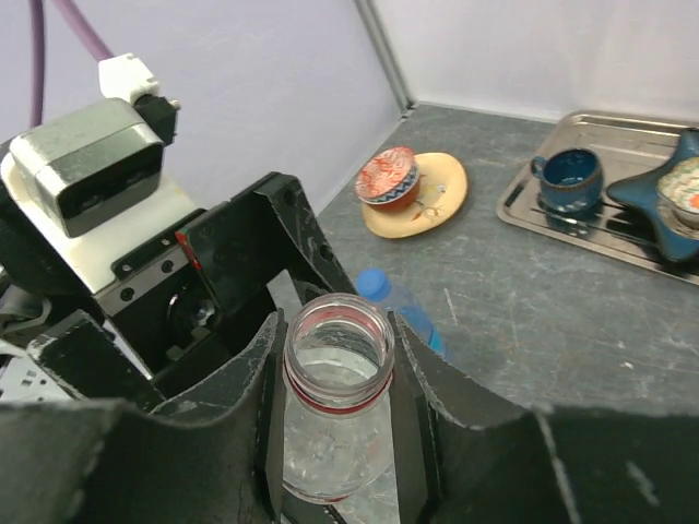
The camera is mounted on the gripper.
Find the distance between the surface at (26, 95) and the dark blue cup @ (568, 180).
approx. 78.1 cm
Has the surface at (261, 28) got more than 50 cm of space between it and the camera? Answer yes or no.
yes
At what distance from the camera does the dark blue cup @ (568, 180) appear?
approx. 63.3 cm
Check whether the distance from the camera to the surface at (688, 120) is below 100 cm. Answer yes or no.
yes
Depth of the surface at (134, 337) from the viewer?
approx. 18.5 cm
